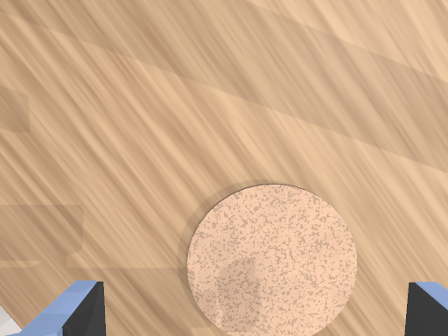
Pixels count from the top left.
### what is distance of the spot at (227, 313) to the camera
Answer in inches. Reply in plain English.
I'd say 8.3 inches.

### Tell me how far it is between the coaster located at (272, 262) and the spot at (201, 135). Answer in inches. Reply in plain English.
Roughly 3.4 inches in a straight line.

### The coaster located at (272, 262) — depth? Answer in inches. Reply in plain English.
8.0 inches from the camera.

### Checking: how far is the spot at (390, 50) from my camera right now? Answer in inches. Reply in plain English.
It's roughly 7.5 inches from the lens.

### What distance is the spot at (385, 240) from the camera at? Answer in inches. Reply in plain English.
Its depth is about 8.1 inches.

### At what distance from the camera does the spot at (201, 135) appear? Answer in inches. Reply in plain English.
Around 7.8 inches.

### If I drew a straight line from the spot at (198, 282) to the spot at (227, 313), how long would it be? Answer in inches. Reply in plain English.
roughly 1.1 inches

